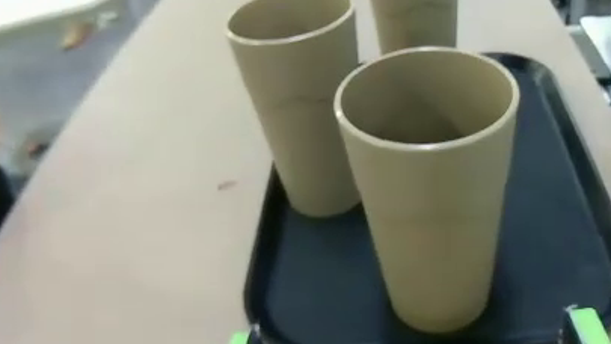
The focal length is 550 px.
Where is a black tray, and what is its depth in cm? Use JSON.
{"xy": [316, 297], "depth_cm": 36.4}
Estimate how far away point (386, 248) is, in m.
0.28
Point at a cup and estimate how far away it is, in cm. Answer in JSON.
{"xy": [426, 113], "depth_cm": 30.8}
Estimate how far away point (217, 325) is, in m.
0.35
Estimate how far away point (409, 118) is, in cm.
30.8
